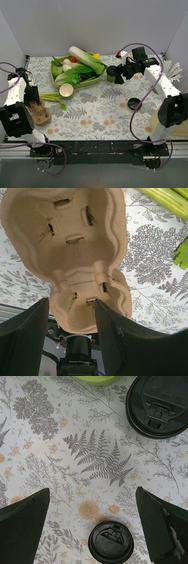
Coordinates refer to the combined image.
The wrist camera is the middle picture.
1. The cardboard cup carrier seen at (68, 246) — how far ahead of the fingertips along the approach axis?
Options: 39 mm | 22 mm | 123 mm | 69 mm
69 mm
